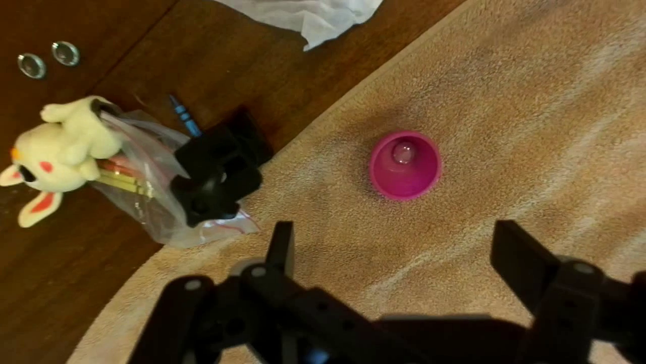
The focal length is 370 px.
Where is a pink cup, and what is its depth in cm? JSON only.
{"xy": [405, 161], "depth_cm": 33.3}
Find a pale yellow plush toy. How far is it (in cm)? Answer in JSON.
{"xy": [57, 149], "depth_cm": 28.9}
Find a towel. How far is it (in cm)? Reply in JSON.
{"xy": [517, 82], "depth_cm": 31.7}
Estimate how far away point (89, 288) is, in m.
0.409
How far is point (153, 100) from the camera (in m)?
0.323
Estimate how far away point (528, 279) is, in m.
0.131
